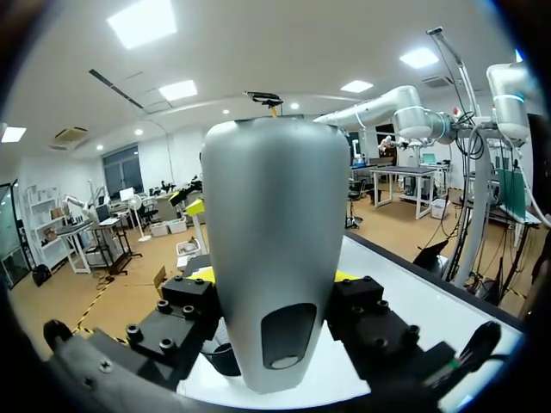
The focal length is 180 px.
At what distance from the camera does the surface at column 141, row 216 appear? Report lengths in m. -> about 3.569 m
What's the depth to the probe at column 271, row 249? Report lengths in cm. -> about 6.0 cm
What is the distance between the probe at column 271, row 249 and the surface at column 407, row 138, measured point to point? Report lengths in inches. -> about 26.7 in
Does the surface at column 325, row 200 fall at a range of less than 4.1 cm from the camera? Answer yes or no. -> no
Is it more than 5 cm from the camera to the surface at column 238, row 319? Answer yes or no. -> yes
